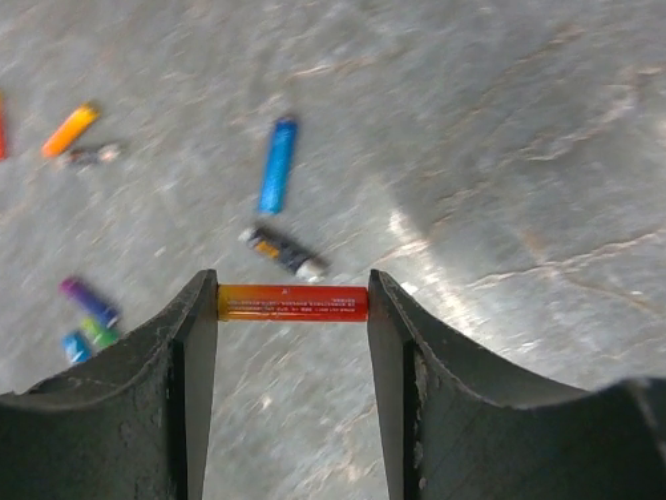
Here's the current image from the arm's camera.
Quick one: depth of point column 307, row 61 (m)?
about 0.218 m
Quick one: depth of point column 400, row 416 (m)?
about 0.107 m
Quick one: depth of point column 271, row 206 (m)?
about 0.231 m
Quick one: depth of point column 205, row 338 (m)?
about 0.121 m
